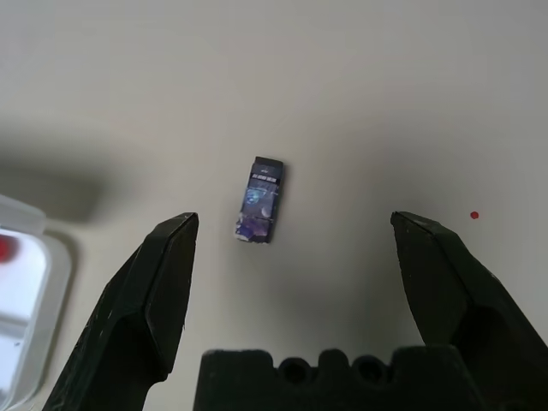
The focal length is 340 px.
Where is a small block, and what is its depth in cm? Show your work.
Pixel: (258, 198)
Edges: (251, 241), (273, 159)
Span in the image = √((273 − 251)² + (241 − 159)²) = 85 px
Real span ≈ 4.2 cm
Distance from the camera = focal length × real span ÷ span in the image = 340 × 4.2 ÷ 85 = 16.8 cm
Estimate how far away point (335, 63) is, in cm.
18.7
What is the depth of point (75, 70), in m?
0.190
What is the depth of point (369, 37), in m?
0.189
